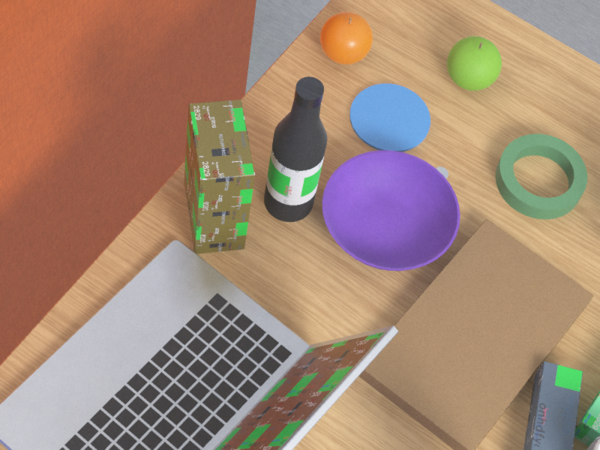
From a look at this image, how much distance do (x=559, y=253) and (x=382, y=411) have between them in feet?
1.008

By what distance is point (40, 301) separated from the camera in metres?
2.050

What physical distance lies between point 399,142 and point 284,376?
1.181 ft

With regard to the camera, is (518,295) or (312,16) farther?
(312,16)

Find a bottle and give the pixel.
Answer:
(297,155)

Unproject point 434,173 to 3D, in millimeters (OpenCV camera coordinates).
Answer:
(161, -61, 1599)

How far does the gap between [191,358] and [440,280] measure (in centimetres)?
30.2

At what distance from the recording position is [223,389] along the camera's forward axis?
4.792ft

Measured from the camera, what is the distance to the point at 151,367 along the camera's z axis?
1.465 metres

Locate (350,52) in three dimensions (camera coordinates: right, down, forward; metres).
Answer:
(0.063, -0.215, 1.672)

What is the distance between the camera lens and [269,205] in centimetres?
157.9

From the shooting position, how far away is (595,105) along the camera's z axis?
1724 mm

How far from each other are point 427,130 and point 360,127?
8.4 centimetres

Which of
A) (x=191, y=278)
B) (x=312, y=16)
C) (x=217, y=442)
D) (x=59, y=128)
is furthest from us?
(x=312, y=16)

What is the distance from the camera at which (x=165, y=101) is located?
6.665 feet

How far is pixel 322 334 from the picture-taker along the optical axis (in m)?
1.521

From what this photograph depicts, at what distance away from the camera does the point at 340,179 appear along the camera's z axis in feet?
5.217

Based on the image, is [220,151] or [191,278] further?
[191,278]
